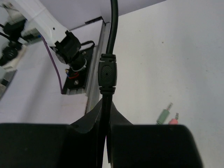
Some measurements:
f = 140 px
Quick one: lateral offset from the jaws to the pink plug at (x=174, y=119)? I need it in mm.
right: 147
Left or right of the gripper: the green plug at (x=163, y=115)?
right
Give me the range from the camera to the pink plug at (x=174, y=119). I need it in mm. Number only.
310
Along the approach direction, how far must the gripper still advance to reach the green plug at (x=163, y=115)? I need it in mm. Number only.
69
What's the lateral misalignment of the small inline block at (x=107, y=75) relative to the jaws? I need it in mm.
right: 4
